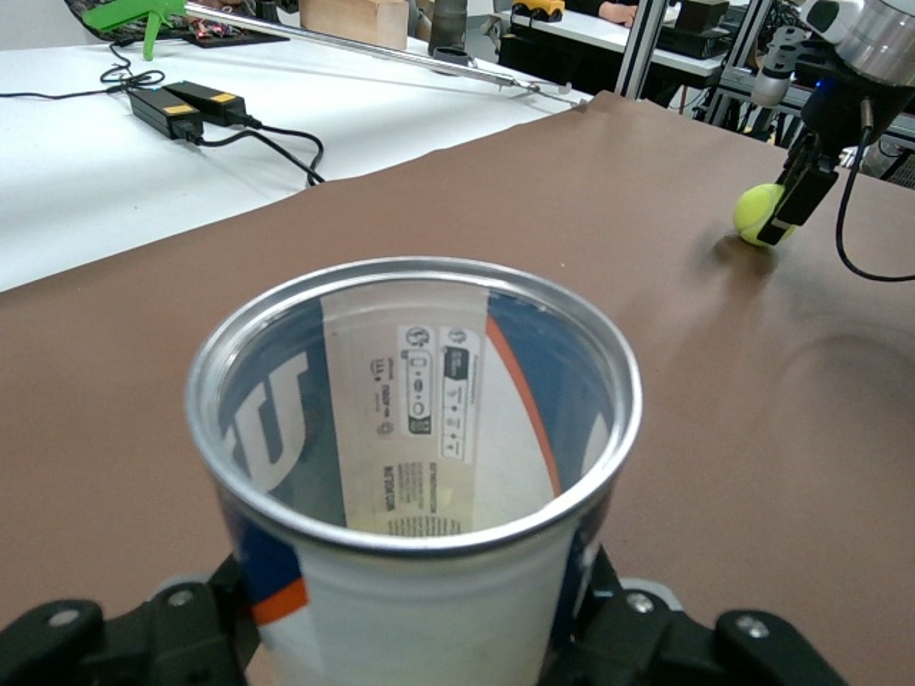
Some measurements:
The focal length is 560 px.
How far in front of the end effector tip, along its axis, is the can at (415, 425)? 0.2 inches.
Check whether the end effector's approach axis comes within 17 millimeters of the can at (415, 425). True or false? False.
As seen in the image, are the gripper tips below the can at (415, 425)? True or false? True.
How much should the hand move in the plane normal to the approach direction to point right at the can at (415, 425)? Left: 0.1 inches and up: 1.5 inches.
